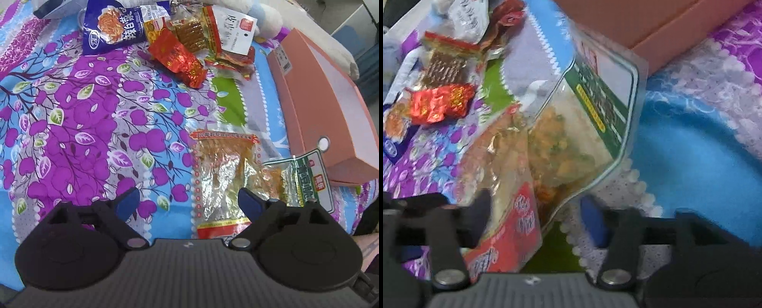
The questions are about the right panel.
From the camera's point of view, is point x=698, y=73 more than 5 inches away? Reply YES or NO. YES.
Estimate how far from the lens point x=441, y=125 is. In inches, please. 14.3
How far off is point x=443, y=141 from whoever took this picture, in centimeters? 33.1
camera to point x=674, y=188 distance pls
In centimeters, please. 15.5
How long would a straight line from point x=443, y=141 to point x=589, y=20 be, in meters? 0.258
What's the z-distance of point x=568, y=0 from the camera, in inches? 5.4
